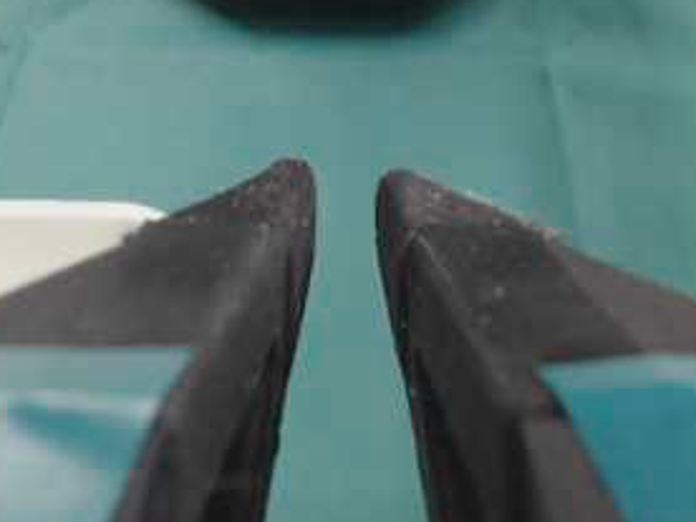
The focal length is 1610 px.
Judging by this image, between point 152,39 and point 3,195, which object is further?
point 152,39

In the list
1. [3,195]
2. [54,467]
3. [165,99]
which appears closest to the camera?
[54,467]

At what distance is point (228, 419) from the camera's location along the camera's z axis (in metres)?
0.116

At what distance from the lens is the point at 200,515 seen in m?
0.122

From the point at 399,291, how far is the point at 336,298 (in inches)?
17.40

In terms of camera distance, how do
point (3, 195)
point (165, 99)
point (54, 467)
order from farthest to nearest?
1. point (165, 99)
2. point (3, 195)
3. point (54, 467)

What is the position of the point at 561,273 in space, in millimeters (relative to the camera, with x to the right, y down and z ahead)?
(16, 1, 122)

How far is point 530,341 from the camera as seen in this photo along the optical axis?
0.107 m

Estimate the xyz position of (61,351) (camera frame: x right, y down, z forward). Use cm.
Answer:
(-1.9, 0.6, 10.6)

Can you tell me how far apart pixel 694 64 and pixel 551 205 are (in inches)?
5.61

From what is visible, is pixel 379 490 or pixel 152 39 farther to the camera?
pixel 152 39

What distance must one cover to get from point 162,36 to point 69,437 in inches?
26.68

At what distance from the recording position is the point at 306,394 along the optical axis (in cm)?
55.9

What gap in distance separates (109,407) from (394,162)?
0.581 m

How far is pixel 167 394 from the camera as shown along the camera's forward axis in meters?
0.099

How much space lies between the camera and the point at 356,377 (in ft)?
1.856

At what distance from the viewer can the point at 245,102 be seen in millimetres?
710

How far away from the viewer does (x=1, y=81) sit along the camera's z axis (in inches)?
28.27

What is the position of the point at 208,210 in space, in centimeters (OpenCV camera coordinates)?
(-1.2, -0.4, 14.2)

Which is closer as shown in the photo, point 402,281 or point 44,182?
point 402,281

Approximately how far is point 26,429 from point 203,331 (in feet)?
0.069

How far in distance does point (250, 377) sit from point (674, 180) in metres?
0.565

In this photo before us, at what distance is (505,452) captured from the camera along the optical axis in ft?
0.327
